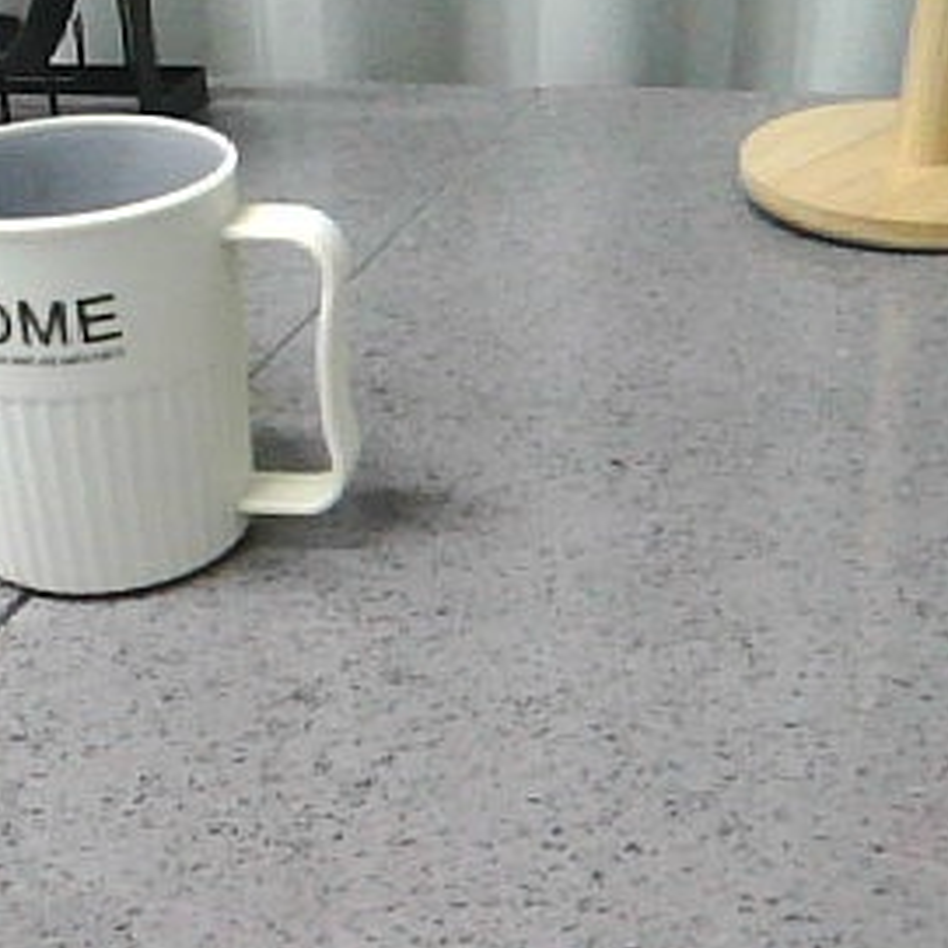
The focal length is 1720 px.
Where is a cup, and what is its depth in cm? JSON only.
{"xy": [68, 243], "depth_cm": 36.9}
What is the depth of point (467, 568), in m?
0.425
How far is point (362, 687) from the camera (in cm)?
38.5
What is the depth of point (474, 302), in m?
0.570
